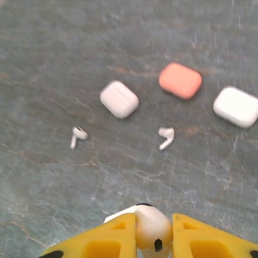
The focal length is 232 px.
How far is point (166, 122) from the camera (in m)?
0.338
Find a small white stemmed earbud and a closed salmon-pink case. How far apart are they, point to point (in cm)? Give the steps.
Small white stemmed earbud: at (154, 238), depth ≈ 8.2 cm
Closed salmon-pink case: at (181, 80), depth ≈ 33.5 cm
Gap in the image plane ≈ 12.5 cm
Depth gap = 33.5 − 8.2 = 25.3 cm
Total distance = √(gap in the image plane² + depth gap²) = √(12.5² + 25.3²) = 28.2 cm
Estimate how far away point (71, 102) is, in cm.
38.6
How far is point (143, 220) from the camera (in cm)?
8.5
